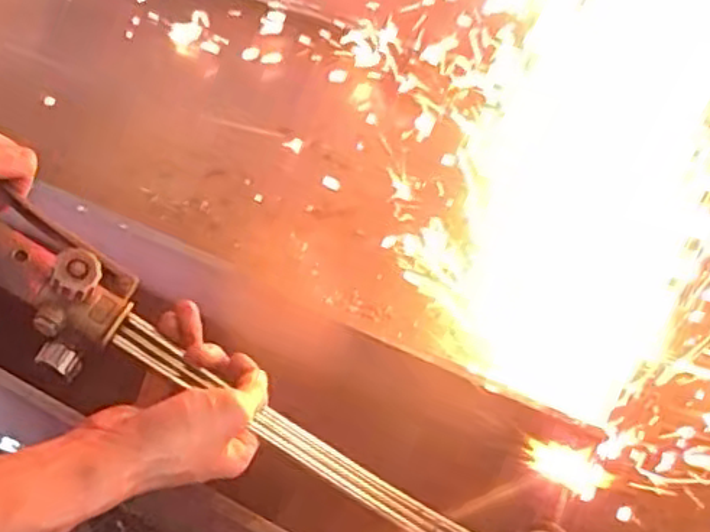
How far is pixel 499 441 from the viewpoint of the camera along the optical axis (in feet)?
1.883

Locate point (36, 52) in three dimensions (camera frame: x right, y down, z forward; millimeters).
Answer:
(-386, -255, 972)

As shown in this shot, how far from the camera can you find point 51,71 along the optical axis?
0.944m

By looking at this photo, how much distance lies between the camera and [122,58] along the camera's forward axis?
3.207ft

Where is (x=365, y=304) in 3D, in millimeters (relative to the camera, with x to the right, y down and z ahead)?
(7, 35, 708)

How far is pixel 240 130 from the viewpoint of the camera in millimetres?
876

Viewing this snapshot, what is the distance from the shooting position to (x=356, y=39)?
99.4 centimetres

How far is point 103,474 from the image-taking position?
1.241 ft

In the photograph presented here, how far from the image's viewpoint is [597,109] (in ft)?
4.681

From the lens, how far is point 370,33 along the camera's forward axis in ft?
3.224

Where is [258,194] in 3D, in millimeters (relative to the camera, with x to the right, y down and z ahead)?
(-99, -69, 809)

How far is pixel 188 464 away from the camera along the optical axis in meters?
0.417

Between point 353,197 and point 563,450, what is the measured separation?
1.153ft
